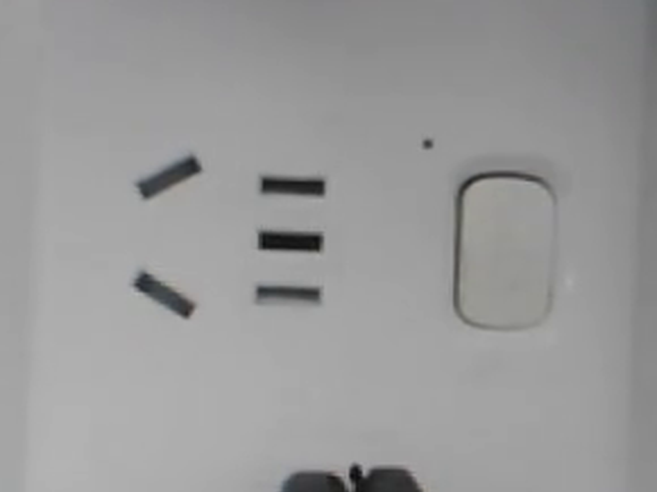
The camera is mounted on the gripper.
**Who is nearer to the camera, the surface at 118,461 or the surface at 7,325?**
surface at 118,461

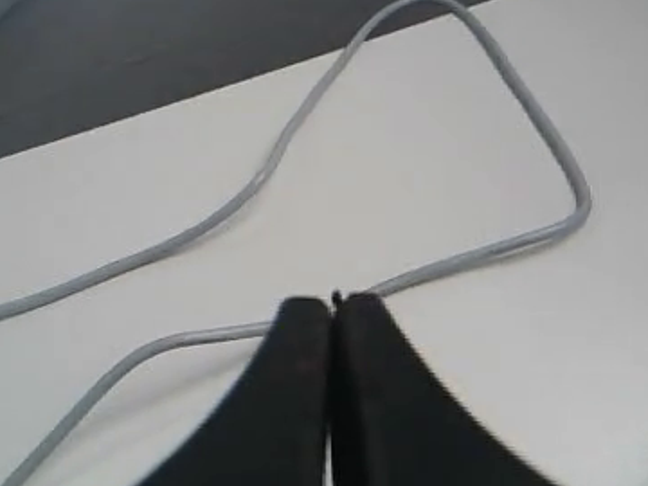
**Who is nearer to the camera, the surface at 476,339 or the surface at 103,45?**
surface at 476,339

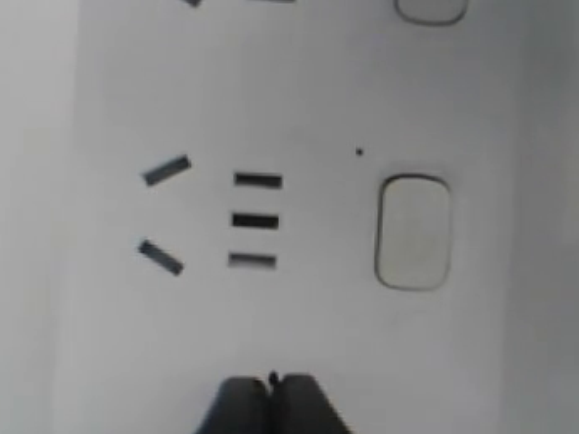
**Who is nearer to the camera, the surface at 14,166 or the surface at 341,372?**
surface at 341,372

